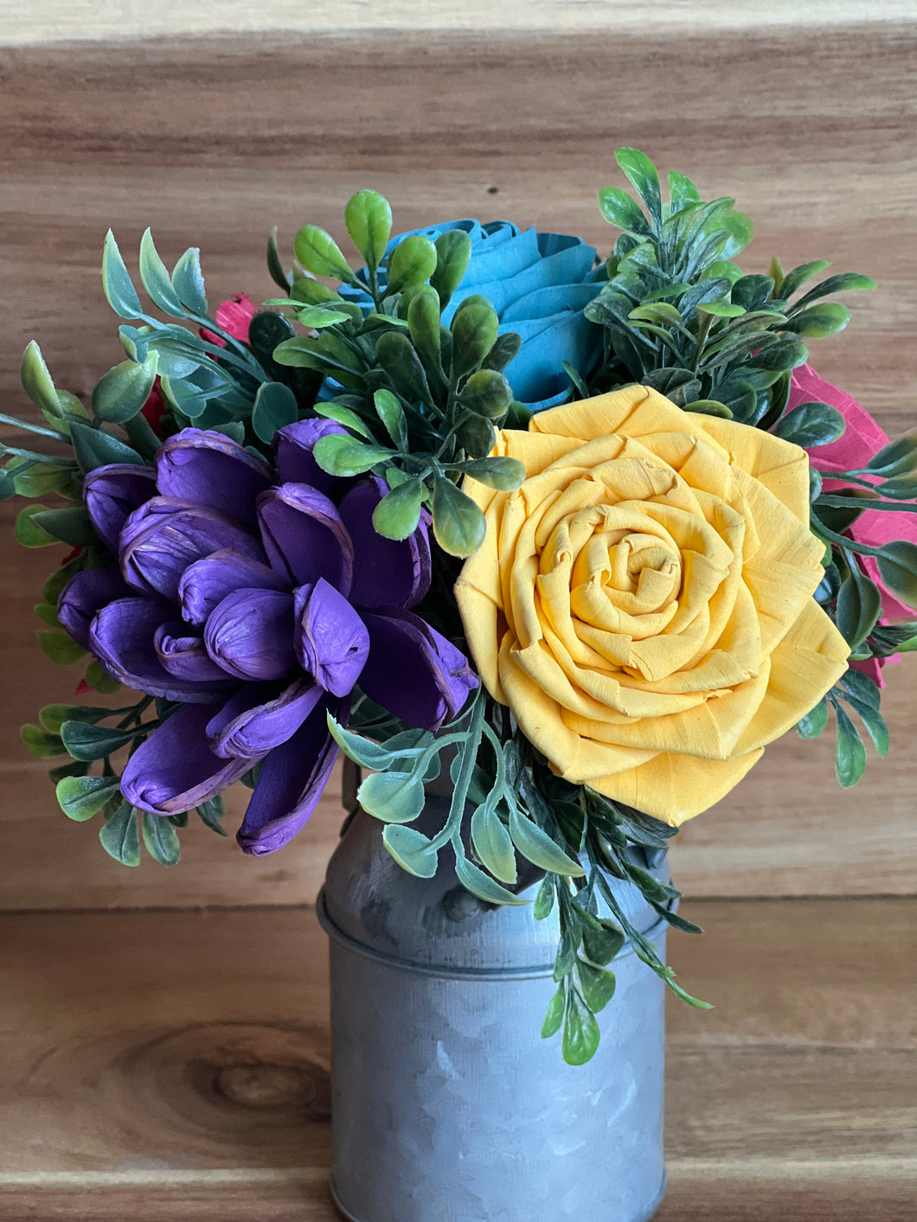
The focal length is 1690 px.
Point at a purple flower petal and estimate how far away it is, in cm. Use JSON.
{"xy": [290, 783], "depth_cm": 32.5}
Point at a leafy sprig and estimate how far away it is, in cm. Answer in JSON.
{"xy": [523, 847], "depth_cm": 32.1}
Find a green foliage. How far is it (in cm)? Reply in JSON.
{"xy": [405, 374], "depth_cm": 32.3}
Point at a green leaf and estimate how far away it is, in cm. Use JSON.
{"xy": [368, 748], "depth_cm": 31.2}
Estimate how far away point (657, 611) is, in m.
0.318
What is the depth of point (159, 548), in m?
0.313
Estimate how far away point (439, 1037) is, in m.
0.383
